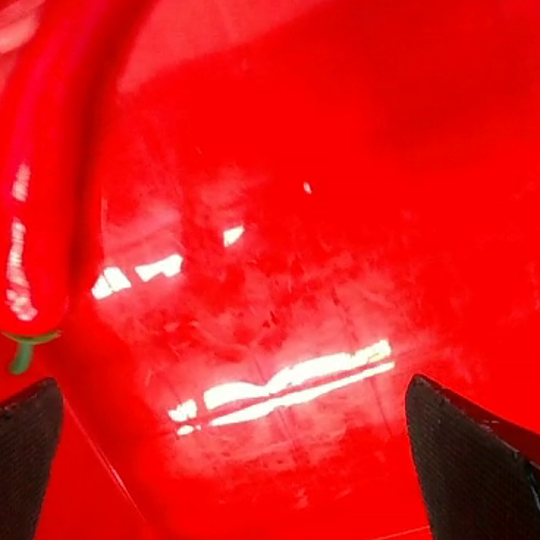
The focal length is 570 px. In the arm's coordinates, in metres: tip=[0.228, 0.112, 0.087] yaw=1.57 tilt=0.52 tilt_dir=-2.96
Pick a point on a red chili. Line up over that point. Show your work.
Red chili: at (38, 184)
Where the gripper would land: (251, 287)
Offset right in the image: about -0.071 m
Offset up in the image: about 0.041 m
Image right, in the arm's axes = (cos(yaw), sin(yaw)) = (cos(1.57), sin(1.57)) = (0.001, 1.000)
Image up, in the arm's axes = (-sin(yaw), cos(yaw)) = (-1.000, 0.001)
Move = offset right * image right + offset up * image up = -0.071 * (0.001, 1.000) + 0.041 * (-1.000, 0.001) = (-0.041, -0.071) m
Goal = tip + move = (0.228, 0.112) + (-0.041, -0.071) = (0.187, 0.041) m
Length of the move = sqrt((-0.041)^2 + (-0.071)^2) = 0.082 m
Lined up to begin with (within 0.02 m)? 0.082 >= 0.02, so no
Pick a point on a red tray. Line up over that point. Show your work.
Red tray: at (380, 184)
Where the gripper would land: (251, 287)
Offset right in the image: about 0.045 m
Offset up in the image: about 0.039 m
Image right, in the arm's axes = (cos(yaw), sin(yaw)) = (cos(1.57), sin(1.57)) = (0.001, 1.000)
Image up, in the arm's axes = (-sin(yaw), cos(yaw)) = (-1.000, 0.001)
Move = offset right * image right + offset up * image up = 0.045 * (0.001, 1.000) + 0.039 * (-1.000, 0.001) = (-0.039, 0.045) m
Goal = tip + move = (0.228, 0.112) + (-0.039, 0.045) = (0.189, 0.157) m
Length of the move = sqrt((-0.039)^2 + 0.045^2) = 0.060 m
Lined up to begin with (within 0.02 m)? 0.060 >= 0.02, so no
